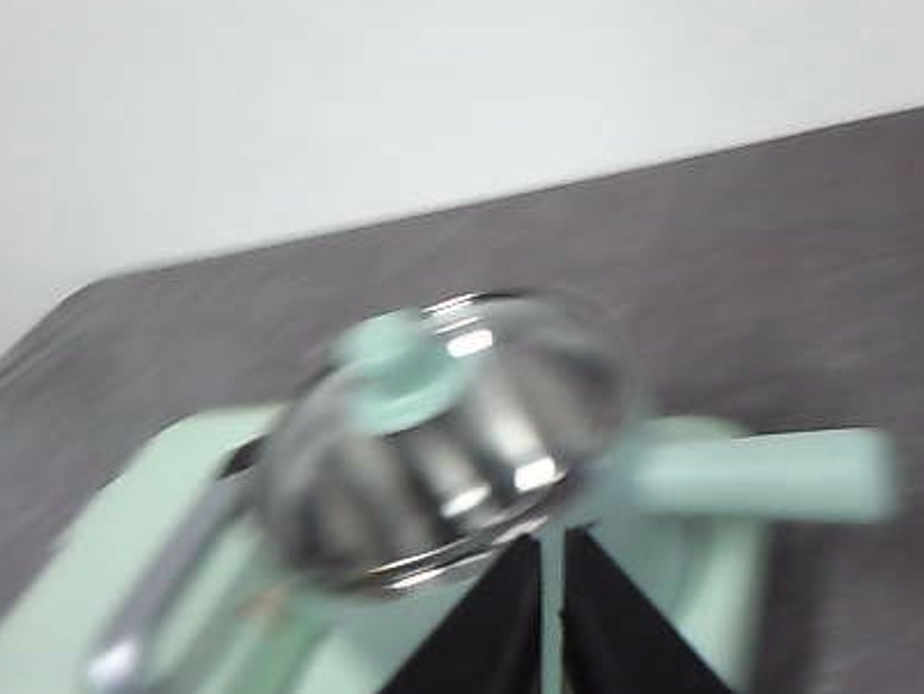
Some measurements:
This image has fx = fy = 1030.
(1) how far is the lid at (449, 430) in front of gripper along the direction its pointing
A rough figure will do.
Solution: About 23 cm.
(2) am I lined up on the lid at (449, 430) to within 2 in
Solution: No.
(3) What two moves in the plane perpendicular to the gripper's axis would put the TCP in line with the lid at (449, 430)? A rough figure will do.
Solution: Left by 4 cm, down by 10 cm.
